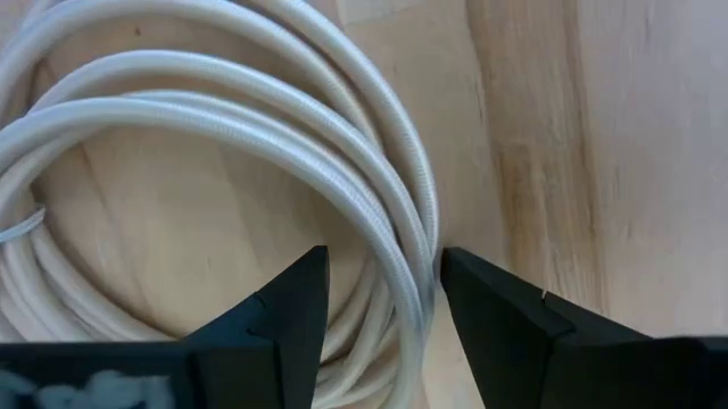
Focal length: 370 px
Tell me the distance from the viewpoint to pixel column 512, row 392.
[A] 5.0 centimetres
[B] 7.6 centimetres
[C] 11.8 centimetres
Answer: B
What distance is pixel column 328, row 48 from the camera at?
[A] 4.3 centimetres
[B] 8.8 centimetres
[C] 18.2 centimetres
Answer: B
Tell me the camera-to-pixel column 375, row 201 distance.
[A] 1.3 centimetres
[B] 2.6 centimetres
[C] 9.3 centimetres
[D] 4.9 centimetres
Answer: C
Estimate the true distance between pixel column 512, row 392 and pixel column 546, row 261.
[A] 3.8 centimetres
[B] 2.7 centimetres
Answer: A
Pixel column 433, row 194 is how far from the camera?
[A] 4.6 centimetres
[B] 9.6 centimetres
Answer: B
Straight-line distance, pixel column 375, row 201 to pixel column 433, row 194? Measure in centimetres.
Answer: 1.6 centimetres
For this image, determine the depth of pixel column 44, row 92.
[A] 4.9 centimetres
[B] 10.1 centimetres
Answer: B
